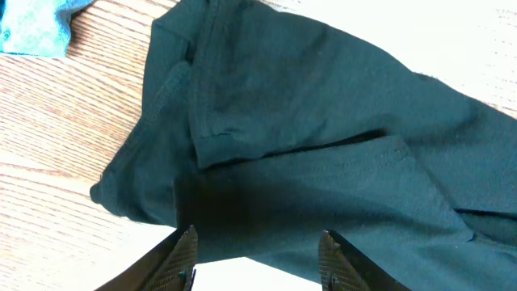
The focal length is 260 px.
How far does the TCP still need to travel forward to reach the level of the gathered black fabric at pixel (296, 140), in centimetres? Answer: 10.3 centimetres
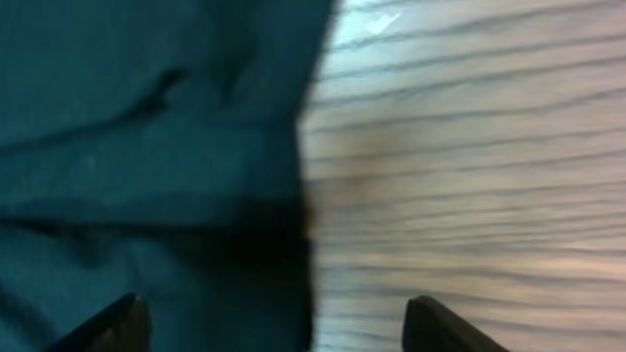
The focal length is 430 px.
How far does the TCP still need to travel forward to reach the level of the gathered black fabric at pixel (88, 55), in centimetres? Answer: 8.8 centimetres
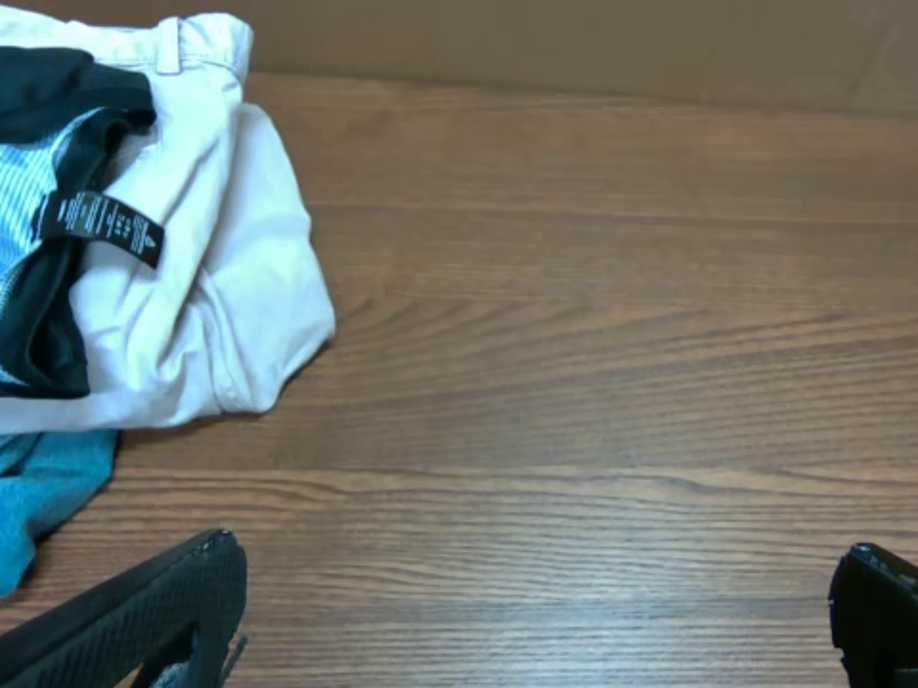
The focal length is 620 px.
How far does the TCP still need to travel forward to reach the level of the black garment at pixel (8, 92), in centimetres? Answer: 25.9 centimetres
